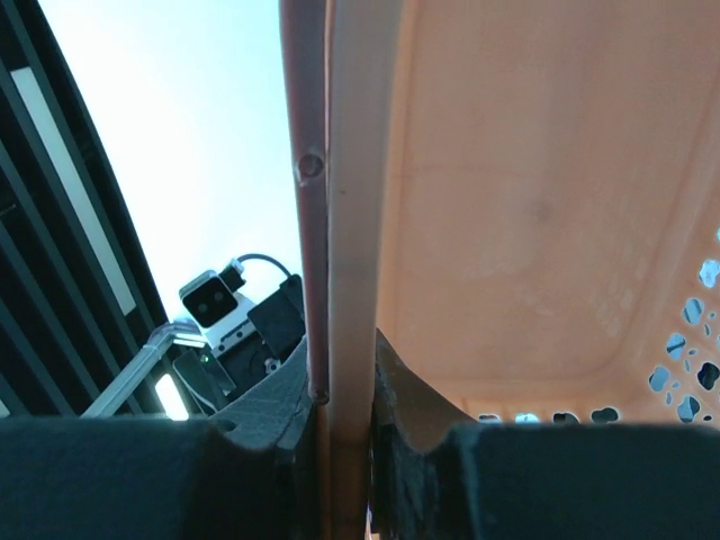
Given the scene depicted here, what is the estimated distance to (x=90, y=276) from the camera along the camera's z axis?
2.363m

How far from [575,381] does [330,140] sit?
0.875 feet

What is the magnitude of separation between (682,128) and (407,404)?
20.6 centimetres

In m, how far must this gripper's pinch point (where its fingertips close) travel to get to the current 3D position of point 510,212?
0.124

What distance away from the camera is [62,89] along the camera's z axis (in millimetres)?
2045

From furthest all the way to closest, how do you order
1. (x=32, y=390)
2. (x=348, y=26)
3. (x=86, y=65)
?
(x=32, y=390) → (x=86, y=65) → (x=348, y=26)

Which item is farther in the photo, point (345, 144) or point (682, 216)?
point (682, 216)

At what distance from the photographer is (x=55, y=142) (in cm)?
205.0

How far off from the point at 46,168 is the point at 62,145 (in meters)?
0.127

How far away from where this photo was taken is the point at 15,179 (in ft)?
6.158

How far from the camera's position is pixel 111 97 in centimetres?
80.1

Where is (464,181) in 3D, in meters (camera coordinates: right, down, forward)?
(0.048, -0.041, 0.227)

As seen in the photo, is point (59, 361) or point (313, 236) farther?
point (59, 361)

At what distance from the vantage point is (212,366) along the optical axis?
17.00 inches

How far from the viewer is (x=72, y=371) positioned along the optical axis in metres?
2.321

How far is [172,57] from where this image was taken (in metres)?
0.715

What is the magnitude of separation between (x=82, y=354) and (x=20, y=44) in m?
1.431

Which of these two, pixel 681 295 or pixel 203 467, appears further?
pixel 681 295

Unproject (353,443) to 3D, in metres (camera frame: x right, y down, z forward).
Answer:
(-0.001, 0.032, 0.089)

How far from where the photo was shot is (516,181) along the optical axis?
227mm

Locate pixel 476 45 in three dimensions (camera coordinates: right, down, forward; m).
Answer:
(0.048, -0.092, 0.200)

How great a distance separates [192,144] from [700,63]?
29.02 inches

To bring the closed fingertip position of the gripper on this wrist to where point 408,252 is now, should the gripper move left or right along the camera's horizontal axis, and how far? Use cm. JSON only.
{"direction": "right", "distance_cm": 2.9}

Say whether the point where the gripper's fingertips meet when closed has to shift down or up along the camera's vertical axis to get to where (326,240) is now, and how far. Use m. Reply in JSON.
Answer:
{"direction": "up", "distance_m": 0.025}

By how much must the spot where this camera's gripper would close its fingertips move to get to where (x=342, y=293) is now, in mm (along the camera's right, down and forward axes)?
(2, -17, -74)

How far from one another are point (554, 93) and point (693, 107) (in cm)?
6.1

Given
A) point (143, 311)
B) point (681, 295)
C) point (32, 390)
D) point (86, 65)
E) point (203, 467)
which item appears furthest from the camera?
point (143, 311)
